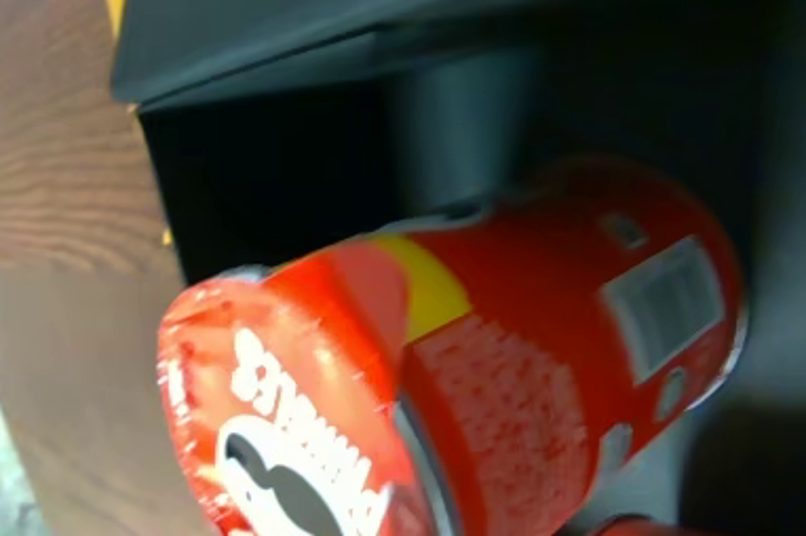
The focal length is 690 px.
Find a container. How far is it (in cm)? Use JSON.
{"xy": [423, 378], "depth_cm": 9.1}
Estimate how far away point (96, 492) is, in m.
0.616
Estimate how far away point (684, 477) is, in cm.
16.9
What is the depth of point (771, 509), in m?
0.156
